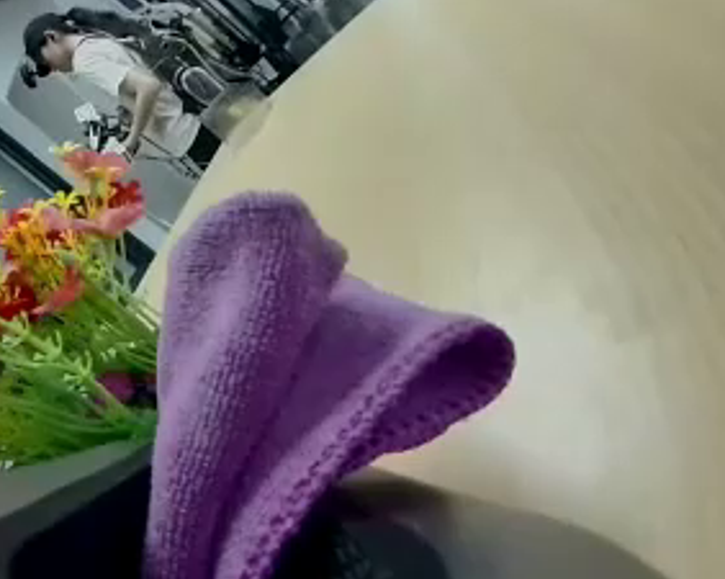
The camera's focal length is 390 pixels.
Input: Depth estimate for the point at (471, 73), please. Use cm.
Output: About 32.4 centimeters from the camera.
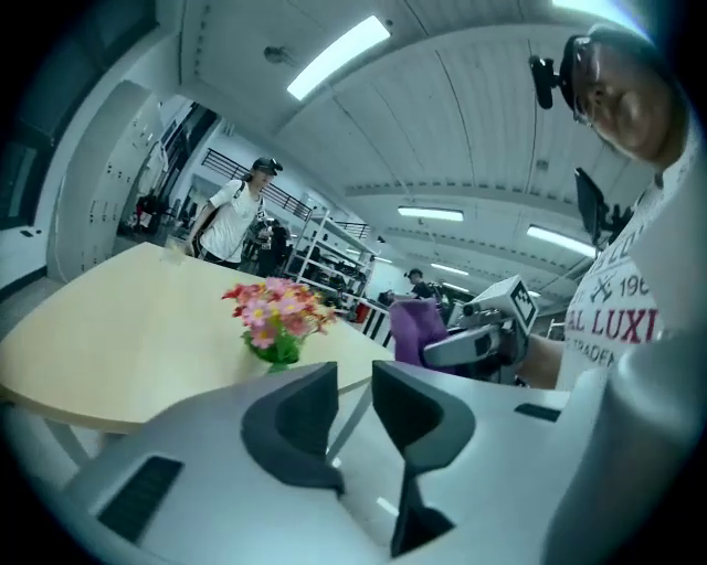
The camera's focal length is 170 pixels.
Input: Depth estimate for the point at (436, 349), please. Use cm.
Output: About 16.7 centimeters from the camera.
